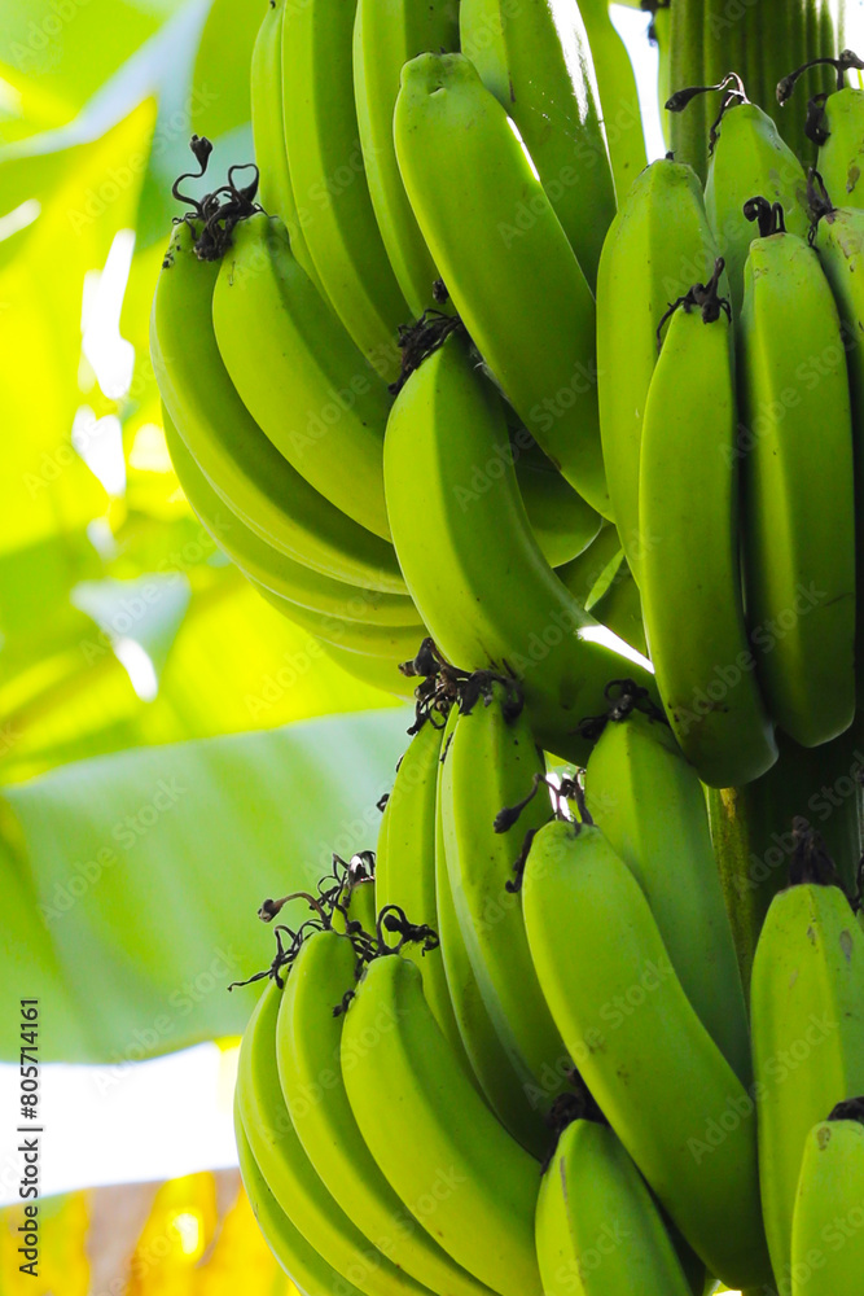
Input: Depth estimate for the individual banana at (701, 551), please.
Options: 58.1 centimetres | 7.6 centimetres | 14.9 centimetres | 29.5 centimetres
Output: 58.1 centimetres
